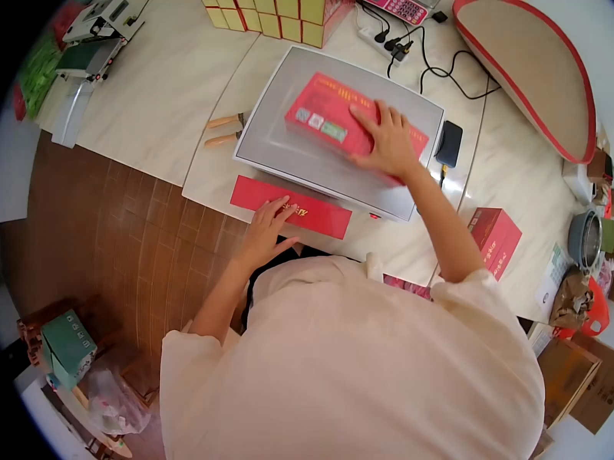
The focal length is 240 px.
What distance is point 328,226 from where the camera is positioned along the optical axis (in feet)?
1.647

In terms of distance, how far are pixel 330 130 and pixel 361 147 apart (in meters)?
0.064

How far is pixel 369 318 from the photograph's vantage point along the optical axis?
0.801 feet

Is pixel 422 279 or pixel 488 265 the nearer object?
pixel 488 265

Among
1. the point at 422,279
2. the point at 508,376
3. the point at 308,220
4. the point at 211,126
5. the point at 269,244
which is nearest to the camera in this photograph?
the point at 508,376

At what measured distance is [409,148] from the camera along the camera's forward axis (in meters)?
0.355

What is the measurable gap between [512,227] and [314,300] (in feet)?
2.041

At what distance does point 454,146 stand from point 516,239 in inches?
13.75

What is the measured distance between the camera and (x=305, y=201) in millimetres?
498

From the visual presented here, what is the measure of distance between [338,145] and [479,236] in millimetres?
481

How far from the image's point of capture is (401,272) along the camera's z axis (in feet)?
2.095

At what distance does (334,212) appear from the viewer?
19.73 inches

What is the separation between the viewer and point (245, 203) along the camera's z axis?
0.492 metres

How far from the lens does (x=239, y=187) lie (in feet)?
1.613

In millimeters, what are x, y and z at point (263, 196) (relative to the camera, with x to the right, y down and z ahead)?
(-93, -69, 488)

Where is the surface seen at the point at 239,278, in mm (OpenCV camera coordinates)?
(-126, 89, 420)

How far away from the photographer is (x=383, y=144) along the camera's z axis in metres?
0.370

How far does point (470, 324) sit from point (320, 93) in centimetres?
43.9

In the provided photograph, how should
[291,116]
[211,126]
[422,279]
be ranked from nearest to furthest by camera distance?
[291,116], [211,126], [422,279]

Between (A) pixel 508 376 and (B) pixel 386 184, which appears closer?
(A) pixel 508 376

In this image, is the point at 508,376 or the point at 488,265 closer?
the point at 508,376

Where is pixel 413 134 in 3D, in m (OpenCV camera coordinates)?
(0.203, -0.189, 0.402)

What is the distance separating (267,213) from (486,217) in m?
0.595
